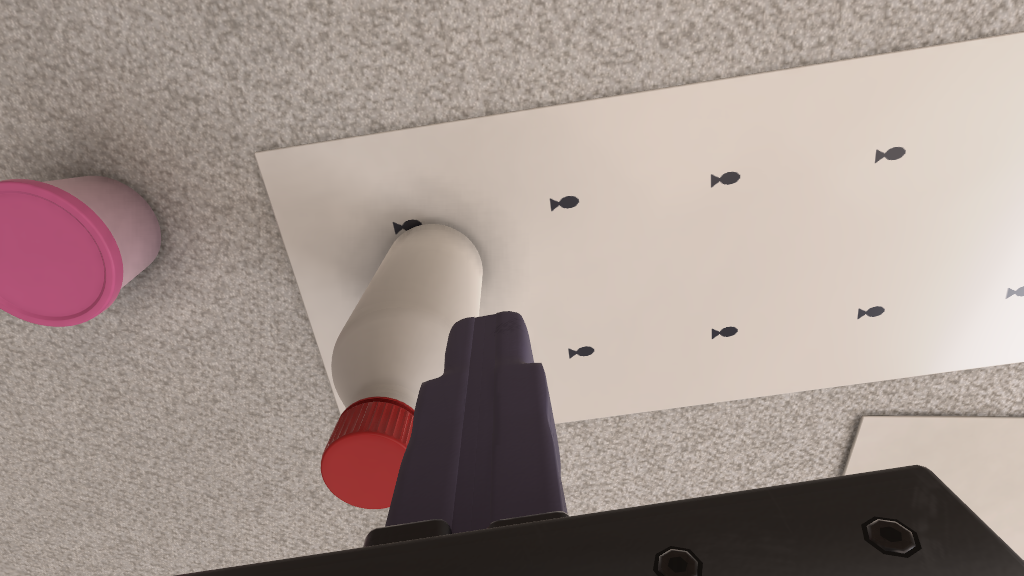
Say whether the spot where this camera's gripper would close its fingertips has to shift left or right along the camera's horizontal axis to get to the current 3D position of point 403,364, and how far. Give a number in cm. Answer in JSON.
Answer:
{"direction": "left", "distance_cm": 4.3}

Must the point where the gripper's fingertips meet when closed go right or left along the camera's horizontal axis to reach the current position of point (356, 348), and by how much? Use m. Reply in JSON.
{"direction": "left", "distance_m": 0.067}

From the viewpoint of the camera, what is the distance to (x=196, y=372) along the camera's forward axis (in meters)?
0.446

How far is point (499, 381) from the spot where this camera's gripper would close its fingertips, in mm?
38

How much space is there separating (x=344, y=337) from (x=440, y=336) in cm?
4.7

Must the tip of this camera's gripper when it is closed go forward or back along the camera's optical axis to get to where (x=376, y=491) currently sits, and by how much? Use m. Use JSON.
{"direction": "forward", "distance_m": 0.060}

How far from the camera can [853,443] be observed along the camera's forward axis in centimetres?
48.0

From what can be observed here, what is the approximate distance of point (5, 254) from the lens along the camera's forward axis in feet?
1.094

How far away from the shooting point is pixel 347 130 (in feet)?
1.226

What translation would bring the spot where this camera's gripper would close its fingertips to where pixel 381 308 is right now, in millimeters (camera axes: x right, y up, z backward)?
(-58, 6, -111)

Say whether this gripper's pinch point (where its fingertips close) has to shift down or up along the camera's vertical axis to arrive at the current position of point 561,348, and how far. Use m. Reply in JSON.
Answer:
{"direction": "down", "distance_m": 0.033}

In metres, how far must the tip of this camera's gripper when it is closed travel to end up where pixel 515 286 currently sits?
0.267

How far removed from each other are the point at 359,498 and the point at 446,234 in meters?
0.202

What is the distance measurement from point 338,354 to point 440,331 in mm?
50

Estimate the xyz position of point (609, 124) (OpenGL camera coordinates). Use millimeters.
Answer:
(67, 112, -372)

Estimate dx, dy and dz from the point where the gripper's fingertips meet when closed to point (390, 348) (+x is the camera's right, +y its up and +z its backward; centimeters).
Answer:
(-5.0, -1.1, -9.5)

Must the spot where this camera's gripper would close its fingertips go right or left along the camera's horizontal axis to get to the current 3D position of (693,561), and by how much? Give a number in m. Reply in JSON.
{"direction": "right", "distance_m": 0.023}

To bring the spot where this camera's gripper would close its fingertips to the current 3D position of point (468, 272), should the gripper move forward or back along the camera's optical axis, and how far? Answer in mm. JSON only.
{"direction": "forward", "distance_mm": 194}

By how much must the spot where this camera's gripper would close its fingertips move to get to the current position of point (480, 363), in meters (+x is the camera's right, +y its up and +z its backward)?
(-0.002, -0.001, 0.027)

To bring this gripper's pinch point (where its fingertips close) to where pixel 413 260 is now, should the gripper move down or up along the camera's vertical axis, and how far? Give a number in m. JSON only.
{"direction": "up", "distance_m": 0.032}
